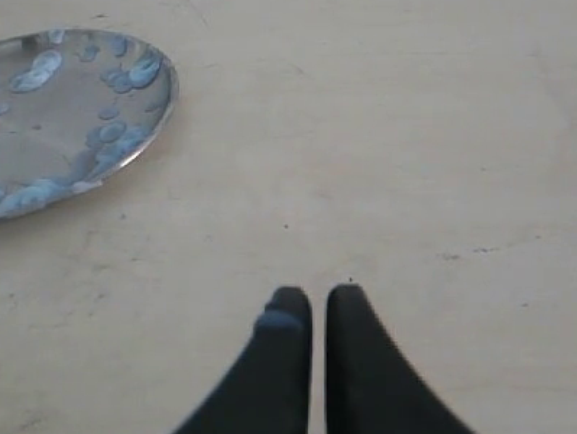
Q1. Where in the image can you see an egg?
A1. I don't see an egg.

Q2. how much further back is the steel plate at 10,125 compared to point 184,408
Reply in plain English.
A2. 17.1 cm.

